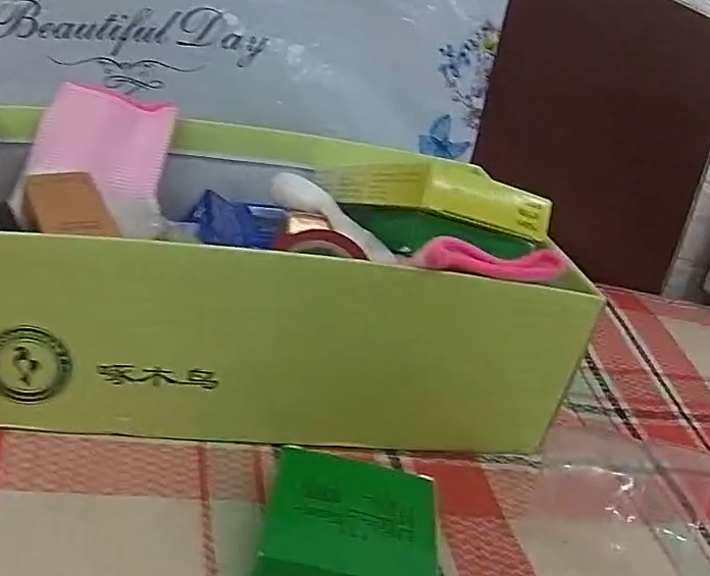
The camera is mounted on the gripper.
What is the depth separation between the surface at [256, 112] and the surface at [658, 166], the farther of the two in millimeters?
Around 87 millimeters
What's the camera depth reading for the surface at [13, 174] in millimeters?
Around 383 millimeters
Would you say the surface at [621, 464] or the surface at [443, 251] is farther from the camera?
The surface at [621, 464]
